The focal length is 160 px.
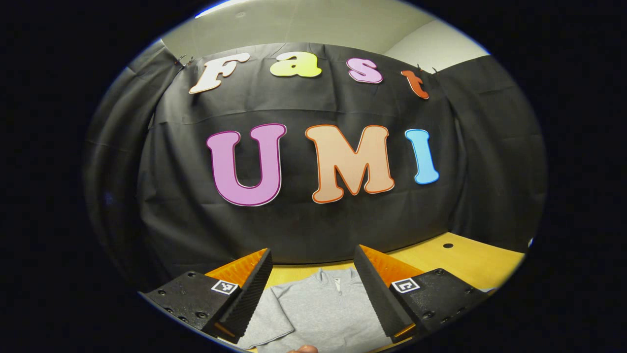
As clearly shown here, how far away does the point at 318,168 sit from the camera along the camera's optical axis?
539 millimetres

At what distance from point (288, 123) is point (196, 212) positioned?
528 mm

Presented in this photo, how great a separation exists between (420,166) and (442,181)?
0.18m

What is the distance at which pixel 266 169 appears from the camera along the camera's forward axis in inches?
20.06

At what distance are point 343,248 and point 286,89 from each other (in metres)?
0.75

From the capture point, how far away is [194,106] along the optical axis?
0.47m

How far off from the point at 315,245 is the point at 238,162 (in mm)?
449

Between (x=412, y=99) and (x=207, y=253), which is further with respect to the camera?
(x=412, y=99)

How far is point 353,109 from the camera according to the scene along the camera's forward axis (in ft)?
1.86

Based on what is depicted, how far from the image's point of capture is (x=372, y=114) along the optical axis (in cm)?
56.8

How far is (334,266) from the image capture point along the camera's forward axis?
51.9cm

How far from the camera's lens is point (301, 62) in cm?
54.6

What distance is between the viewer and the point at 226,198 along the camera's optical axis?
0.50 metres

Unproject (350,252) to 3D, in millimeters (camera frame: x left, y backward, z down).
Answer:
(-150, -561, 348)

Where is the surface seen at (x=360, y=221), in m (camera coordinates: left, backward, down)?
(-0.184, -0.571, 0.199)

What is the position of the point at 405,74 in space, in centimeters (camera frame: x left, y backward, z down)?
(-52.1, -59.6, -65.7)

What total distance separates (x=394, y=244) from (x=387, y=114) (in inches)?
25.31

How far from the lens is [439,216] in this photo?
1.900 feet

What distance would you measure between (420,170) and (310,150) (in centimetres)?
47.8
